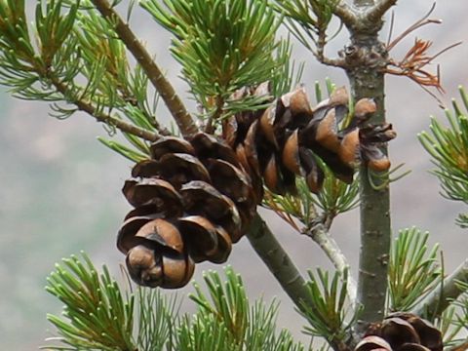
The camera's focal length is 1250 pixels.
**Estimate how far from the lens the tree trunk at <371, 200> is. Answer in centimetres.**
Roughly 59.4cm

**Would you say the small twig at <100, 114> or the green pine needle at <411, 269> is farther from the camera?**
The green pine needle

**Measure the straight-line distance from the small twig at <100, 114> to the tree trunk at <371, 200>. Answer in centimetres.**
Roughly 13.4cm

